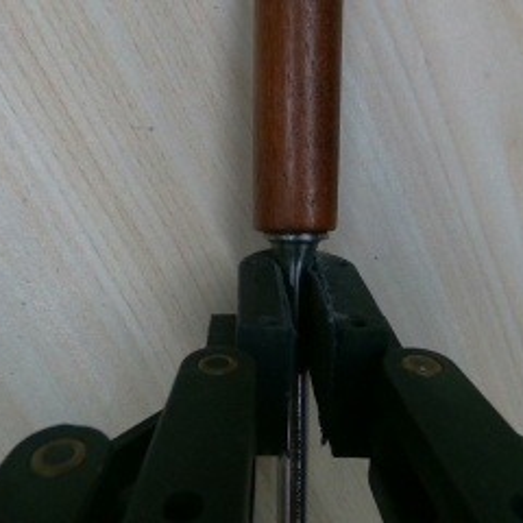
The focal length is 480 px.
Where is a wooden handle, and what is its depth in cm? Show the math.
Position in the image: (299, 25)
Edge pixels: (256, 116), (338, 116)
Size in pixels = 338 - 256 = 82 px
True size: about 1.4 cm
Depth = focal length * true size / size in pixels = 480 * 1.4 / 82 = 8.2 cm
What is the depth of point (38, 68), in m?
0.099
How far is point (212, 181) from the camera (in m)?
0.107
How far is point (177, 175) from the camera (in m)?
0.106
